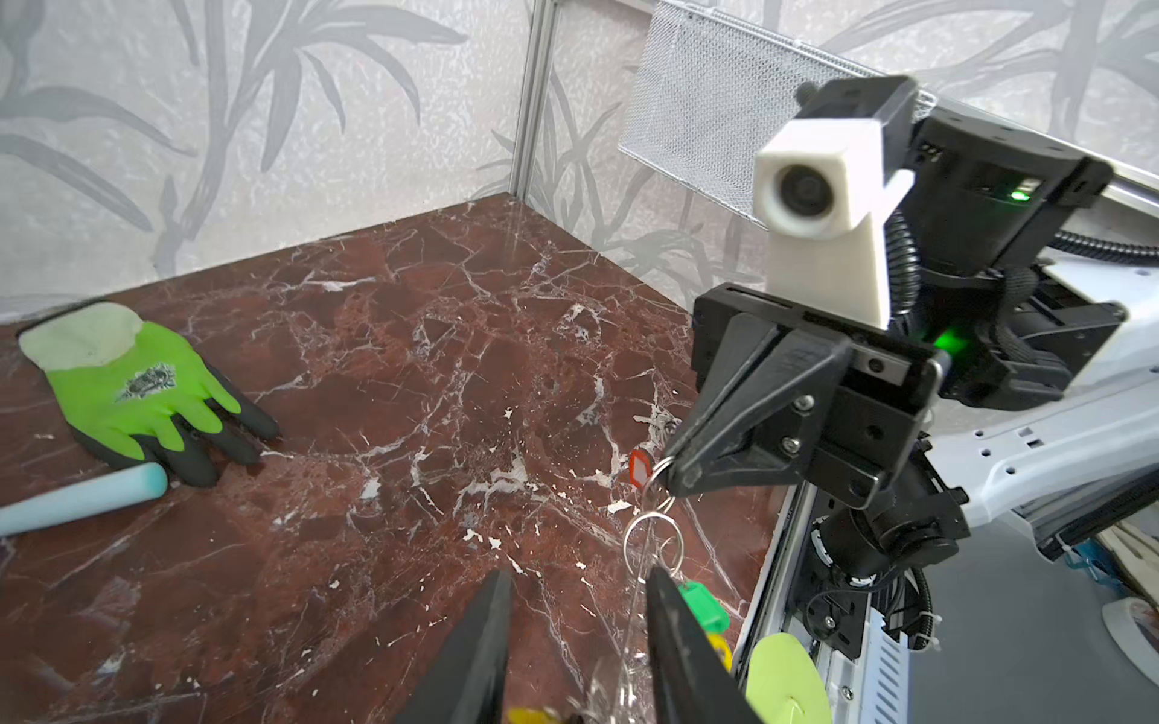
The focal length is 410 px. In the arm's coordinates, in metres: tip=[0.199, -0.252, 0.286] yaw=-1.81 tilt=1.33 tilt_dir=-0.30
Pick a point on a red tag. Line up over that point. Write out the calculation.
Red tag: pixel (637, 461)
Spot straight below the gripper: below the image
Error right in the image ~ 0.145 m
Error up in the image ~ 0.246 m
Image right, in the arm's axes = (cos(yaw), sin(yaw)) = (cos(-1.81), sin(-1.81)) = (-0.237, -0.972)
Image up, in the arm's axes = (-sin(yaw), cos(yaw)) = (0.972, -0.237)
Move = error right * image right + error up * image up = 0.145 * (-0.237, -0.972) + 0.246 * (0.972, -0.237) = (0.205, -0.199) m
New position = tip + move = (0.199, -0.252) + (0.205, -0.199) = (0.404, -0.451) m
Distance to move = sqrt(0.205**2 + (-0.199)**2) = 0.286 m
Lined up before moving (within 0.02 m)? 0.286 >= 0.02, so no
